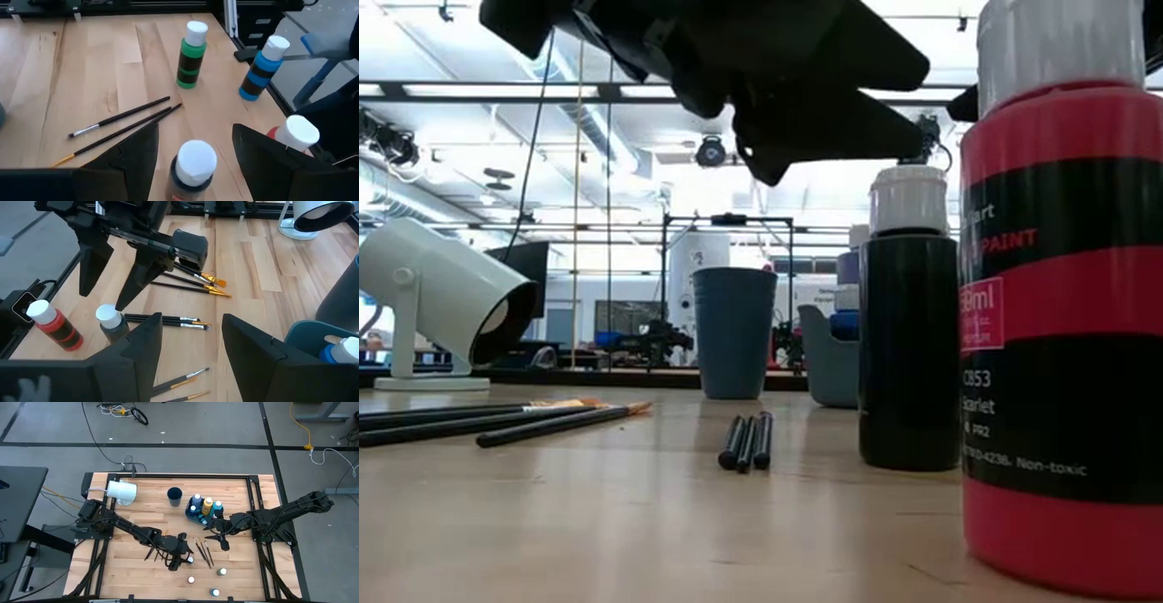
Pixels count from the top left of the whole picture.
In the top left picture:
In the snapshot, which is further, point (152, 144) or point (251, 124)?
point (251, 124)

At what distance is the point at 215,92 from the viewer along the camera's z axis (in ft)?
0.995

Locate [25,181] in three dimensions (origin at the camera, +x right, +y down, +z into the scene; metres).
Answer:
(-0.029, 0.015, 0.035)

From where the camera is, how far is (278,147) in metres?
0.072

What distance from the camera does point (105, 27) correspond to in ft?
1.262

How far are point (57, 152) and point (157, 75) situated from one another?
175 mm

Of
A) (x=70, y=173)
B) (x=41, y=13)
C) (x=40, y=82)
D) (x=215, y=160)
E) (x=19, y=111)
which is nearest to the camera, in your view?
(x=70, y=173)

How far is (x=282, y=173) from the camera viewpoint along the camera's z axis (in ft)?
0.205

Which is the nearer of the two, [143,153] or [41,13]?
[143,153]

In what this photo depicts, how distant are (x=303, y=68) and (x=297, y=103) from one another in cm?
78.0

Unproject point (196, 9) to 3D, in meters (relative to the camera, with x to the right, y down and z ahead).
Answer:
(0.041, -0.223, 0.460)

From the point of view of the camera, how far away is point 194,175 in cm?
12.4

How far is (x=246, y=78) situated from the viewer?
28.3 centimetres

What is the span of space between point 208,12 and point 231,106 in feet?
0.969

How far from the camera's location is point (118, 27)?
388 mm

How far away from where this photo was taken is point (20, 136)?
22.3cm

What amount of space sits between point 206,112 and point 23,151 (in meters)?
0.230
